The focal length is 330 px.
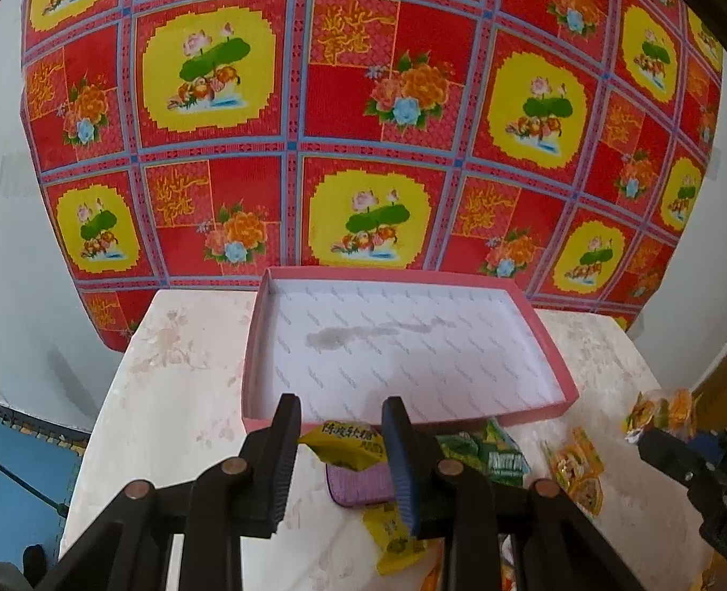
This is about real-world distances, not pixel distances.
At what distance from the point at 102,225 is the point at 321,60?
0.880 feet

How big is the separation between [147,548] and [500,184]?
34.7 centimetres

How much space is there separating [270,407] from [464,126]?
0.935ft

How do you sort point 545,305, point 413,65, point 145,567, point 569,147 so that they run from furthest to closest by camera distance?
point 545,305, point 569,147, point 413,65, point 145,567

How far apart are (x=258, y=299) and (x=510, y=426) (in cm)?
24.7

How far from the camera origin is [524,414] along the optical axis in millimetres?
228

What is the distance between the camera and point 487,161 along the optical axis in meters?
0.272

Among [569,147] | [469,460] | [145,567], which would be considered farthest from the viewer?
[569,147]

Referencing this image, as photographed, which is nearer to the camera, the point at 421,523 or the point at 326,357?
the point at 421,523

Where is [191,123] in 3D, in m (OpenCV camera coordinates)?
(-0.140, -0.149, 0.219)

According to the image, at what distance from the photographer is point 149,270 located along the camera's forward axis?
0.996 ft

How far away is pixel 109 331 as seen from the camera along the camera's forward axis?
0.343 m

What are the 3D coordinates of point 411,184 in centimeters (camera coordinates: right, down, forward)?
(4.5, -10.2, 28.4)

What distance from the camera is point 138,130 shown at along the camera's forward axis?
209 mm

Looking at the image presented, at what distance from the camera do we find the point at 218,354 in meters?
0.261

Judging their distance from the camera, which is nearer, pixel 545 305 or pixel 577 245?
pixel 577 245

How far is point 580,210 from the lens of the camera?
305mm

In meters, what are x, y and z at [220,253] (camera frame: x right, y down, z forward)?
(-0.144, -0.044, 0.306)

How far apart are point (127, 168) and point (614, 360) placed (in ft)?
1.907

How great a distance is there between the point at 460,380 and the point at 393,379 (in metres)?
0.063

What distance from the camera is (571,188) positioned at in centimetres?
28.8

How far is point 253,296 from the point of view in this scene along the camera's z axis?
0.328 meters

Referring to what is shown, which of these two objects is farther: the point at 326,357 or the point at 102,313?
the point at 102,313
